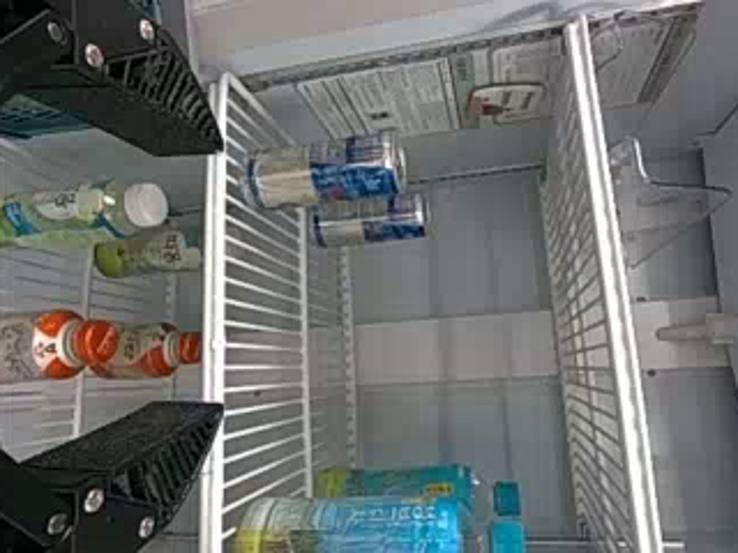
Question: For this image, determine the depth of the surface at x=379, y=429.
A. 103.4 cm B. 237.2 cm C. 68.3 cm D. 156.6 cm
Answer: C

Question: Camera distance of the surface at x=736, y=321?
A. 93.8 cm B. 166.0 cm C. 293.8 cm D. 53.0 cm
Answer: D

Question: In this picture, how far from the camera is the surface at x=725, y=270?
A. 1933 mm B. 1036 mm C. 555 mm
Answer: C

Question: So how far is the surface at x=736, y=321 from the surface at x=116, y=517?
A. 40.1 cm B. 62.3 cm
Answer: B

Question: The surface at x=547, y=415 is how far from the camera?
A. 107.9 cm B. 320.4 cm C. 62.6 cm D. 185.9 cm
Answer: C

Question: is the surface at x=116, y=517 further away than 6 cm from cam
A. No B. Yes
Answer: B

